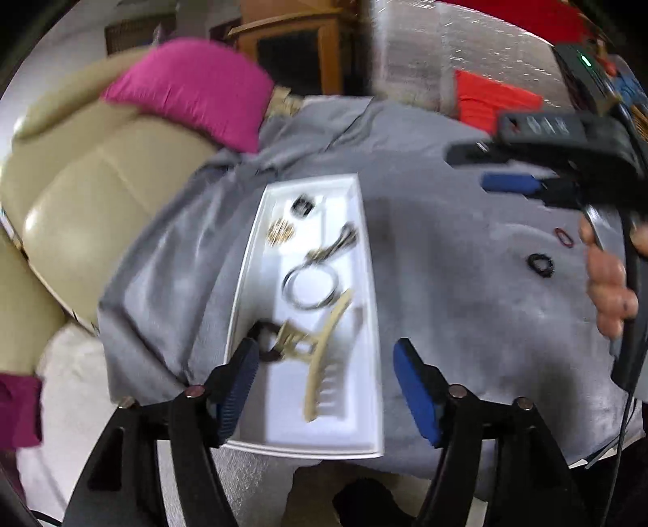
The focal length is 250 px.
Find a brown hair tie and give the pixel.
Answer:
[265, 345]

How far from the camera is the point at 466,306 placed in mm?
248

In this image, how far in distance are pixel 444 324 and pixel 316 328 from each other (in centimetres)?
13.6

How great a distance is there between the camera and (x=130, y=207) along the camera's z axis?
1.088 ft

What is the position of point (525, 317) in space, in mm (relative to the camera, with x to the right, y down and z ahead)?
(249, 48, 230)

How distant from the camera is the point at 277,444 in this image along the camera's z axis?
0.188 m

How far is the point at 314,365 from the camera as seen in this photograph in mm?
210

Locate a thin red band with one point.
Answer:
(564, 237)

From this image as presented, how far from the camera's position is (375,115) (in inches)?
22.16

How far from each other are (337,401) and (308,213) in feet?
0.807

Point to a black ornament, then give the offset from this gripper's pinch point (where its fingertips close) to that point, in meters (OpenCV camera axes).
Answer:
[303,207], offset (-0.028, -0.135, 0.211)

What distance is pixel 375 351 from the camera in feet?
0.633

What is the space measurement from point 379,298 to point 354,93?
3.367 ft

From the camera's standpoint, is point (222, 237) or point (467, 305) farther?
point (222, 237)

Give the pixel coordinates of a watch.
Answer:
(336, 243)

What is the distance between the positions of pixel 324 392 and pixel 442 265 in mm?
204

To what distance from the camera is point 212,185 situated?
41.8 cm

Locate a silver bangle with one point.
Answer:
(310, 286)

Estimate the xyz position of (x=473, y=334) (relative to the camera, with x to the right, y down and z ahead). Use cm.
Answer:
(16.0, 6.0, 22.8)

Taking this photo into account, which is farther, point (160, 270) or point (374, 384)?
point (160, 270)

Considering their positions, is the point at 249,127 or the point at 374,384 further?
the point at 249,127

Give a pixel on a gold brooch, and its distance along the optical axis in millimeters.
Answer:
(280, 233), 328 millimeters

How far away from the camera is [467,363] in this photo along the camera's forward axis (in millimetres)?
210
